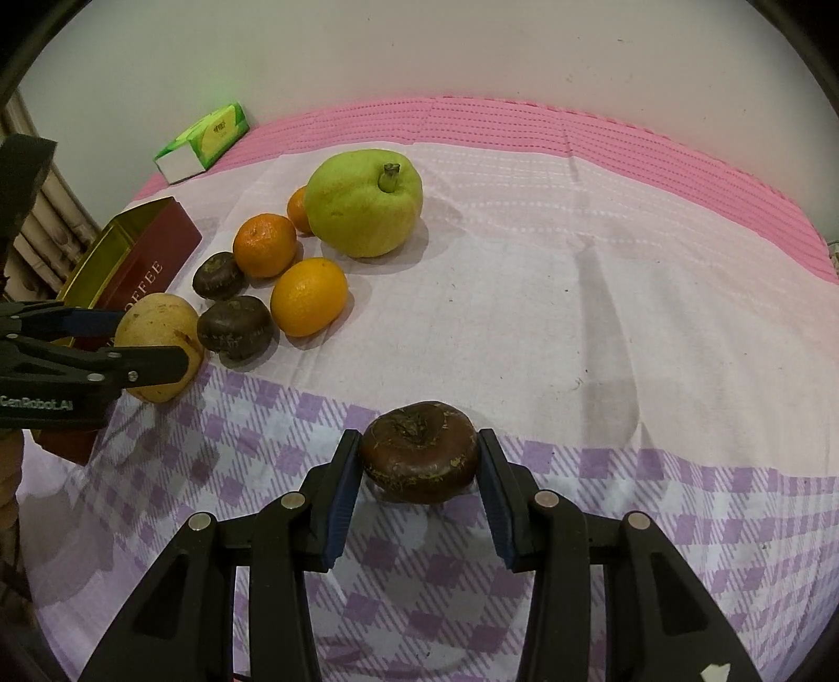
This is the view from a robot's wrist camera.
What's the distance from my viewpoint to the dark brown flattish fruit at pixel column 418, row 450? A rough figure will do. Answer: 0.10 metres
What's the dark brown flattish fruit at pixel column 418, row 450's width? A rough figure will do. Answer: 0.04 metres
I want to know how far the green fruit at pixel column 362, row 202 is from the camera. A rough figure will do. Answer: 0.13 metres
